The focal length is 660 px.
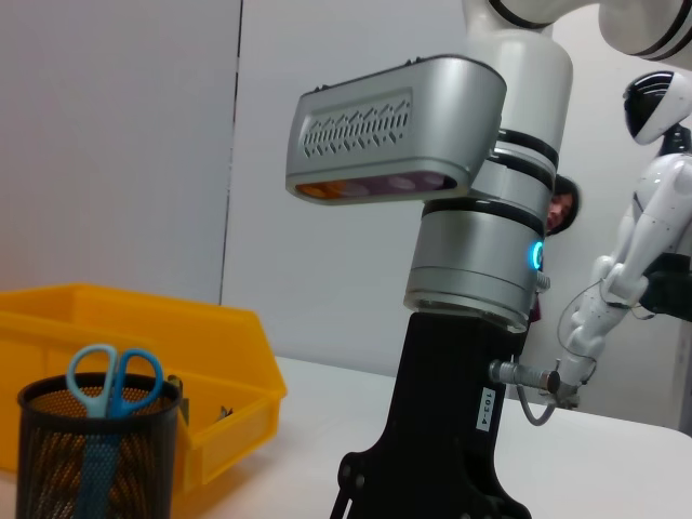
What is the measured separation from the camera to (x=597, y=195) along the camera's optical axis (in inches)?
92.71

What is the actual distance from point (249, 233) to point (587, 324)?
132.0 centimetres

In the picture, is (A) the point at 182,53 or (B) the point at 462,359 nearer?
(B) the point at 462,359

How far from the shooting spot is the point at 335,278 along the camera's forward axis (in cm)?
86.0

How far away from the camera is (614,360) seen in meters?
2.413

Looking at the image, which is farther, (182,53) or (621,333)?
(621,333)

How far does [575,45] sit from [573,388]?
1211mm

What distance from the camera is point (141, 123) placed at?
0.713 m

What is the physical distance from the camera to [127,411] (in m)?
0.366

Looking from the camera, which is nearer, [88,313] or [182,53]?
[88,313]

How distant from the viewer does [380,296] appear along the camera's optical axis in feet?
2.772

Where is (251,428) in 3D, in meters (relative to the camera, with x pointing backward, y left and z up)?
(-0.477, 0.063, -0.121)

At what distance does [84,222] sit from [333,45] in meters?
0.387

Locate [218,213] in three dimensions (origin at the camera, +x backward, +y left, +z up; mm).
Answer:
(-892, 162, 65)

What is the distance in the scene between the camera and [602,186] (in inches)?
92.44

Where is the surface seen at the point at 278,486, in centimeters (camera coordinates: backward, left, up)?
(-49.1, 4.5, -16.7)

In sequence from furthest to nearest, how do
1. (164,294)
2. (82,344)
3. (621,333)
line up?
(621,333) → (164,294) → (82,344)

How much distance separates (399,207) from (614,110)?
179.9 cm

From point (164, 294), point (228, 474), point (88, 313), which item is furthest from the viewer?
point (164, 294)

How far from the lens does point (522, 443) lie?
63.0 cm

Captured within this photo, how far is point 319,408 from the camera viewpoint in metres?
0.680

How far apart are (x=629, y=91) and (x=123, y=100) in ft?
5.483

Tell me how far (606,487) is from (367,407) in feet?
0.803
